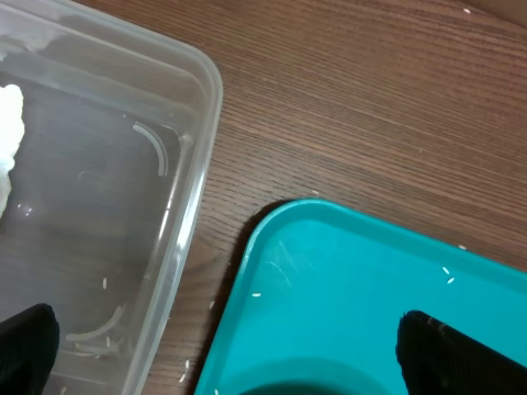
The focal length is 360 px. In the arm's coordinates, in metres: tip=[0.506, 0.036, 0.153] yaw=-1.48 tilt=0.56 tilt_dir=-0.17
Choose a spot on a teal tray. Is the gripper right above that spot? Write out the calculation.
Teal tray: pixel (339, 270)
Where the gripper would land: (191, 265)
Offset right in the picture ≈ 0.108 m
Offset up in the picture ≈ -0.004 m
Picture right, in the arm's axes = (cos(yaw), sin(yaw)) = (cos(-1.48), sin(-1.48)) = (0.091, -0.996)
Picture up, in the arm's axes = (-sin(yaw), cos(yaw)) = (0.996, 0.091)
Move = offset right × picture right + offset up × picture up = 0.108 × (0.091, -0.996) + (-0.004) × (0.996, 0.091) = (0.006, -0.108) m
Goal = tip + move = (0.506, 0.036) + (0.006, -0.108) = (0.512, -0.072) m
Length of the move = √(0.006² + (-0.108)²) = 0.108 m
Lined up (within 0.02 m)? 0.108 ≥ 0.02, so no
